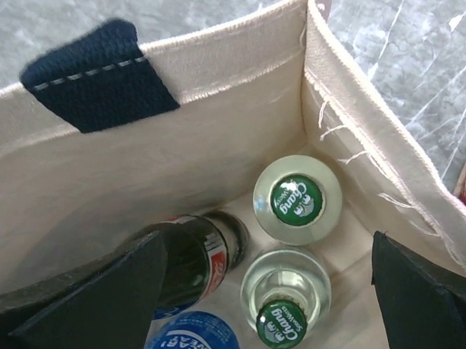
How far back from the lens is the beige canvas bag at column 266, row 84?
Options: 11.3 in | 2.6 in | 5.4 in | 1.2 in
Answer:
5.4 in
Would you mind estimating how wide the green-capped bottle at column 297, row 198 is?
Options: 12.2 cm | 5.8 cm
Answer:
5.8 cm
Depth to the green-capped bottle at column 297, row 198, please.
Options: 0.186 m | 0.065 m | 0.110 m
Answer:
0.186 m
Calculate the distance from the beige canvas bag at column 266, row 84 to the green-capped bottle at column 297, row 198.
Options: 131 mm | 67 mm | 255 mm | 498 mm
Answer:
67 mm
